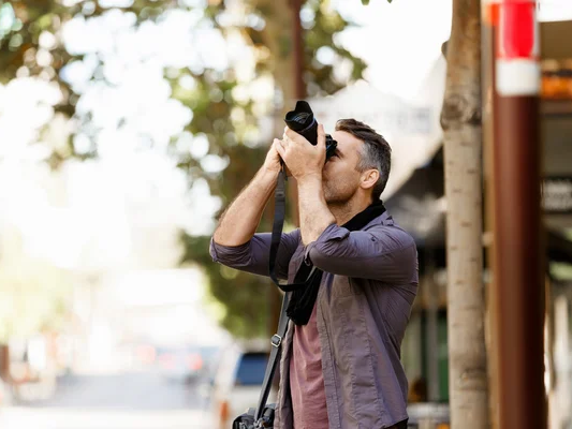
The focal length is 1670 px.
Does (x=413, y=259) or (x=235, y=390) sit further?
(x=235, y=390)

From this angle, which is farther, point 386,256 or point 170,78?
point 170,78

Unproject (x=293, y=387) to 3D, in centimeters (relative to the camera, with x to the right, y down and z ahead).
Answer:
(2, 57, 553)

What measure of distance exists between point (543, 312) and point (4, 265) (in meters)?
61.3

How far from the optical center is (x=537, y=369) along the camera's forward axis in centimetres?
404

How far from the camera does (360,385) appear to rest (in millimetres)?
5252

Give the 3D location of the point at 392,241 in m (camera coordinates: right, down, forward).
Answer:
(0.34, 0.09, 5.39)

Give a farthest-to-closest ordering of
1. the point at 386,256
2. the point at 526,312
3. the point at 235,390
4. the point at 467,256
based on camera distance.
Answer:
the point at 235,390
the point at 467,256
the point at 386,256
the point at 526,312

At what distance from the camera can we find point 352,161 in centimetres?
572

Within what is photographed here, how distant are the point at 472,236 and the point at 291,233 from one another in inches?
60.2

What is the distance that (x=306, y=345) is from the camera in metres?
5.53

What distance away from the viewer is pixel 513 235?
402 cm

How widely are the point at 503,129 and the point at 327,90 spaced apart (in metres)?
15.8

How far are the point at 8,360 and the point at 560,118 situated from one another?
5965cm

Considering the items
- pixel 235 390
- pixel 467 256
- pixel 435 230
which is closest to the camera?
pixel 467 256

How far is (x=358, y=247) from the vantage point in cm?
523

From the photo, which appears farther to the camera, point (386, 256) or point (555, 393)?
point (555, 393)

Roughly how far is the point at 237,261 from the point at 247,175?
18.7 metres

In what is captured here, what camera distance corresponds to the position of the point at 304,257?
574 centimetres

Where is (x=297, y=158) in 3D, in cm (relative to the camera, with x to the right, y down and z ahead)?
(4, -19, 550)

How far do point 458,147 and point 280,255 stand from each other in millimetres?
1776

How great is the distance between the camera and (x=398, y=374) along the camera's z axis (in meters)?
5.43

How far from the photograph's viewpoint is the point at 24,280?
65.0m
